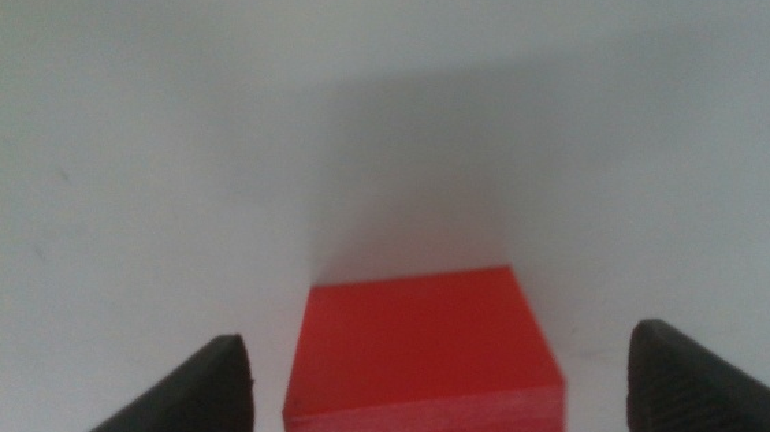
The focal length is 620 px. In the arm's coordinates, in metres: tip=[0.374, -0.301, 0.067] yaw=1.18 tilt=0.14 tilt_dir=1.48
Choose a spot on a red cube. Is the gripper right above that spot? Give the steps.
Red cube: at (421, 349)
Spot straight below the gripper: (446, 378)
Offset right in the image ≈ -0.004 m
Offset up in the image ≈ 0.005 m
Image right, in the arm's axes = (cos(yaw), sin(yaw)) = (cos(1.18), sin(1.18)) = (0.381, 0.925)
Image up, in the arm's axes = (-sin(yaw), cos(yaw)) = (-0.925, 0.381)
Move = offset right × image right + offset up × image up = -0.004 × (0.381, 0.925) + 0.005 × (-0.925, 0.381) = (-0.006, -0.002) m
New position = tip + move = (0.374, -0.301) + (-0.006, -0.002) = (0.368, -0.303) m
Length of the move = √((-0.006)² + (-0.002)²) = 0.006 m
Lined up (within 0.02 m)? 0.006 < 0.02, so yes
